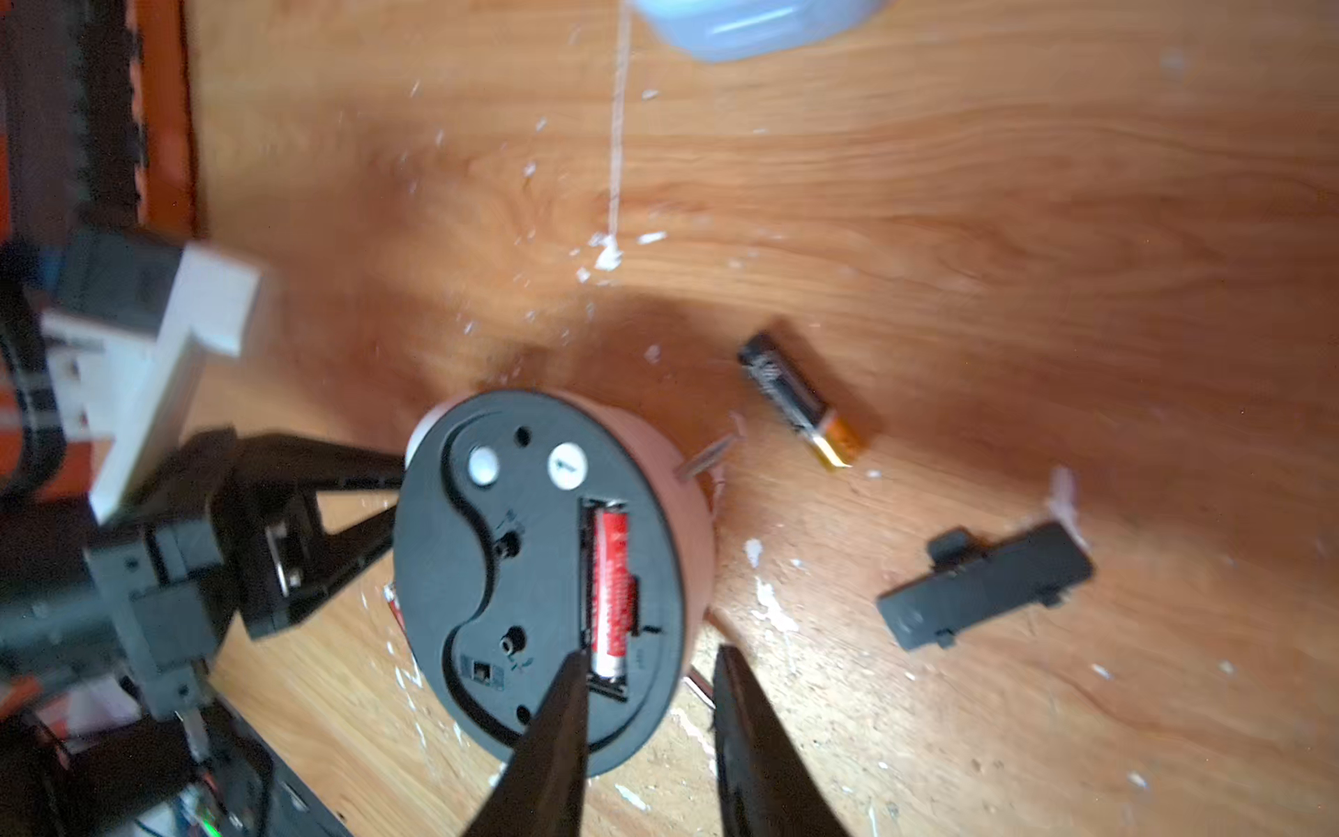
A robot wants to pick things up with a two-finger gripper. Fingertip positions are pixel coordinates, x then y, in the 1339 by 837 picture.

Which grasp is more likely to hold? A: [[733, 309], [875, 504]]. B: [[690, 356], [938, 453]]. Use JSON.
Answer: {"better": "A", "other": "blocked"}

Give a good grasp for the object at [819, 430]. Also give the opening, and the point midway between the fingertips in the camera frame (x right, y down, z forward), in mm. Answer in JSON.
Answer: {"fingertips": [[762, 436], [842, 362]], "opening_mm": 35, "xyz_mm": [50, -2, 160]}

